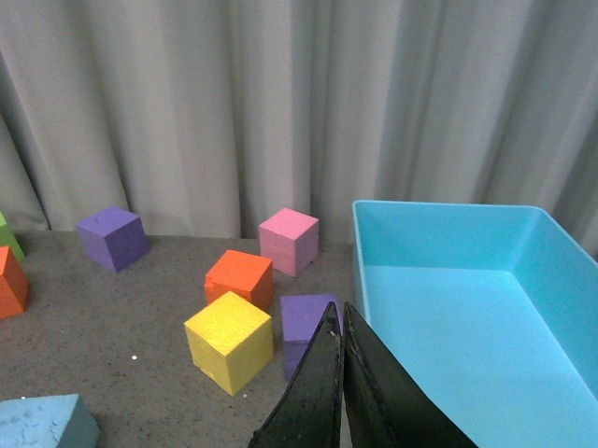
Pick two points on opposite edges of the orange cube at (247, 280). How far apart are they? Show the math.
Real size ≈ 8.1 cm
Opposite edges: (206, 275), (273, 283)
Apparent size = √((273 − 206)² + (283 − 275)²) = 67 px
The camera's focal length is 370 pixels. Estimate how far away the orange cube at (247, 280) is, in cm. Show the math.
Distance from the camera = focal length × real size ÷ apparent size = 370 × 8.1 ÷ 67 = 44.7 cm
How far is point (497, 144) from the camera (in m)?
0.534
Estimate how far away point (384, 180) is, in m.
0.556
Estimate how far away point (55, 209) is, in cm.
59.0
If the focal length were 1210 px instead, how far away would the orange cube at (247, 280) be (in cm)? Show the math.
Distance from the camera = focal length × real size ÷ apparent size = 1210 × 8.1 ÷ 67 = 146.3 cm
